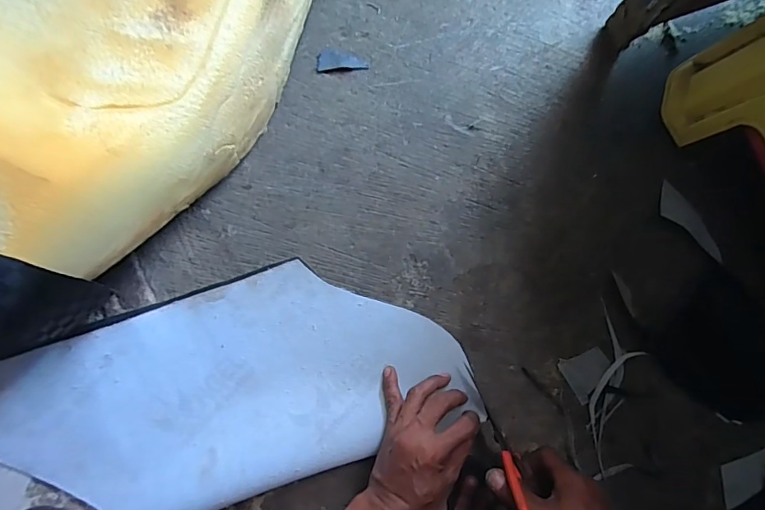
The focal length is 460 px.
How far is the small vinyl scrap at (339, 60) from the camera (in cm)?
51.6
